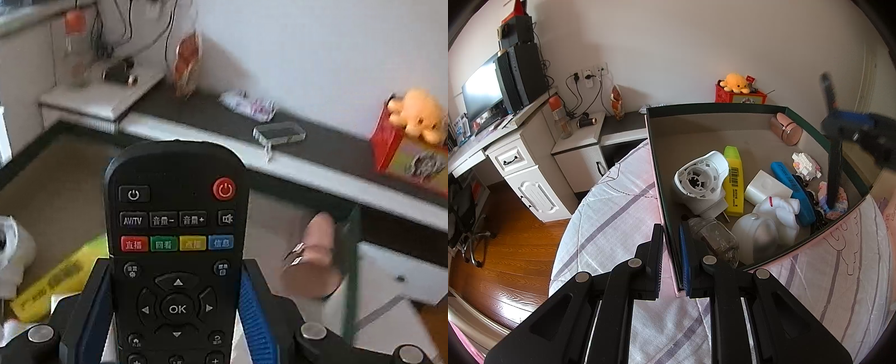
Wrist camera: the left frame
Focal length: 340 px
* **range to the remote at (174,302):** 0.101 m.
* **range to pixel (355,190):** 0.920 m.
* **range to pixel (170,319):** 0.101 m.
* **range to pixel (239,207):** 0.105 m.
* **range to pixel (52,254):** 0.239 m.
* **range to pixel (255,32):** 1.074 m.
